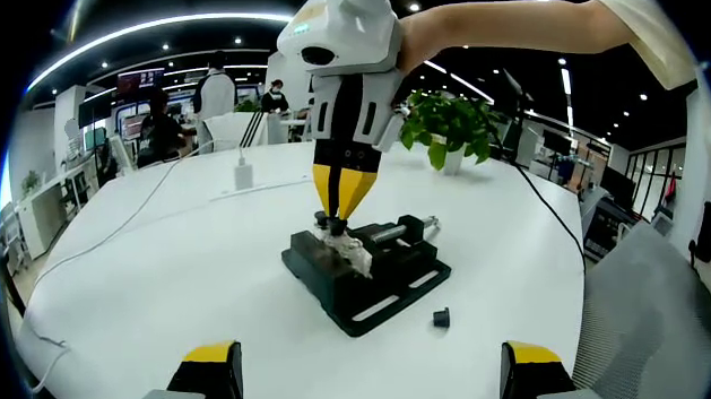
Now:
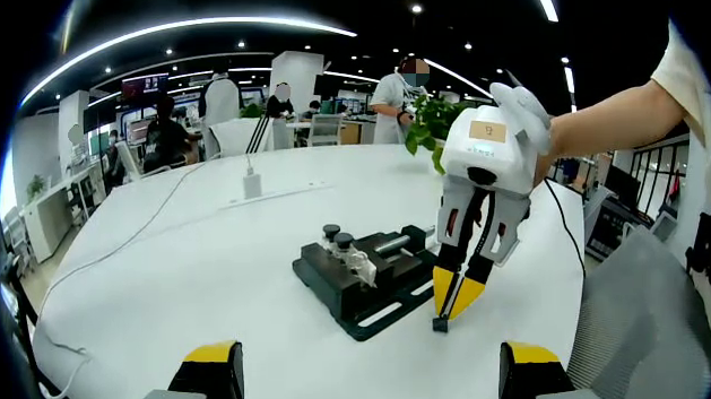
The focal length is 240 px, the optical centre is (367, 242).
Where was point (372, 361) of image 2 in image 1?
[368, 356]
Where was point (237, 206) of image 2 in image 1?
[228, 197]
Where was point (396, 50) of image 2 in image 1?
hidden
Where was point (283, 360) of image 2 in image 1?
[268, 356]
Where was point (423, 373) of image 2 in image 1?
[424, 372]
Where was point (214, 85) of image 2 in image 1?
[210, 80]
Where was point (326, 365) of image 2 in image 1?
[316, 363]
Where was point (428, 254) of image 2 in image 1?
[427, 245]
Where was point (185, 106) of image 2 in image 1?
[181, 103]
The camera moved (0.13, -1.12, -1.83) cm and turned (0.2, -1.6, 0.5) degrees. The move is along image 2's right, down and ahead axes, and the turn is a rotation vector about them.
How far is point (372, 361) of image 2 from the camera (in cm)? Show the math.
In image 1: (368, 356)
Lens distortion: too large to triangulate
Estimated depth ≈ 18.3 cm
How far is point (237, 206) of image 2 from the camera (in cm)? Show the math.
In image 1: (228, 197)
Lens distortion: too large to triangulate
Estimated depth ≈ 43.0 cm
